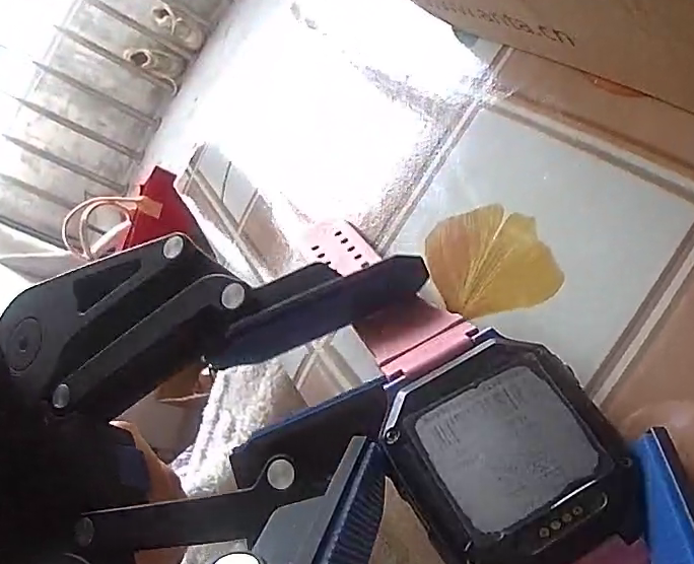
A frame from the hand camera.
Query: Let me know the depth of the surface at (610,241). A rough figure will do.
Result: Somewhere near 14 centimeters.
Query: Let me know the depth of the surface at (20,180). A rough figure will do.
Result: Somewhere near 231 centimeters.
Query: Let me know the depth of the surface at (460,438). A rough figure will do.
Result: Somewhere near 12 centimeters.
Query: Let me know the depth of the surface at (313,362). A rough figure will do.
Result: Somewhere near 22 centimeters.
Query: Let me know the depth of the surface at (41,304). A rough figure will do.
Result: Somewhere near 19 centimeters.
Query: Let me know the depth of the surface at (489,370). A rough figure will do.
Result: Somewhere near 13 centimeters.
